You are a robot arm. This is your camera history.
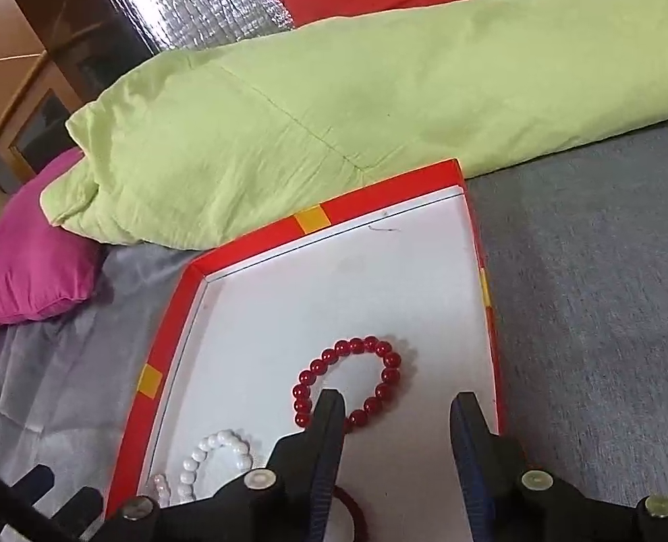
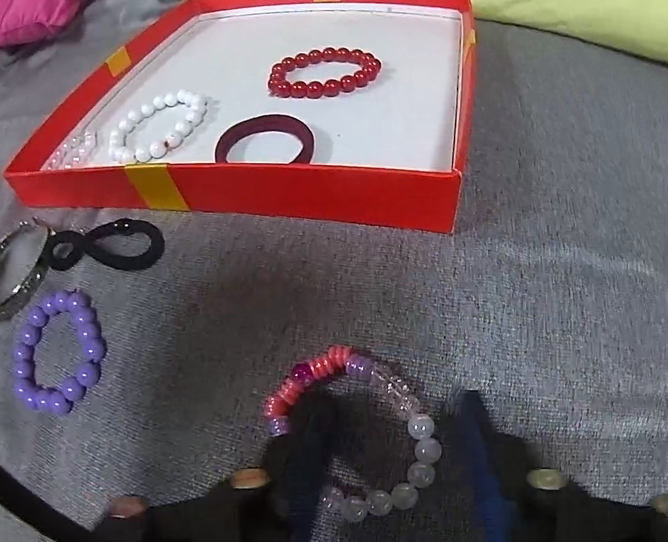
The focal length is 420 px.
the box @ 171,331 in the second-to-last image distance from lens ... 14 inches
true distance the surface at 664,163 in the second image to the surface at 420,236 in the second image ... 7 inches
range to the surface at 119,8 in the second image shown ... 17 inches
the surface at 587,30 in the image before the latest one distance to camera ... 9 inches
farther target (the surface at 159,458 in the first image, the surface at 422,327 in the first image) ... the surface at 159,458 in the first image
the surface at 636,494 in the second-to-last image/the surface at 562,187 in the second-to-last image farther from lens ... the surface at 562,187 in the second-to-last image
